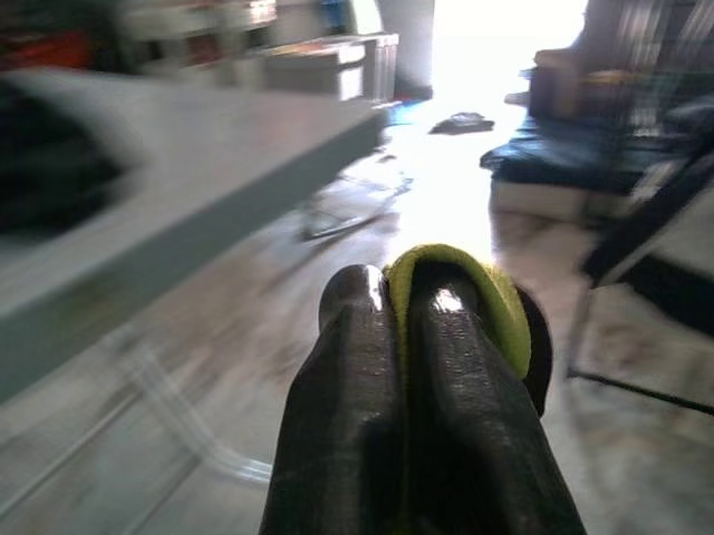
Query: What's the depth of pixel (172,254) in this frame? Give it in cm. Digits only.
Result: 29.2
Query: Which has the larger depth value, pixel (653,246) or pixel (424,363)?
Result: pixel (653,246)
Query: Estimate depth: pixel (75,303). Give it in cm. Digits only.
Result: 24.3
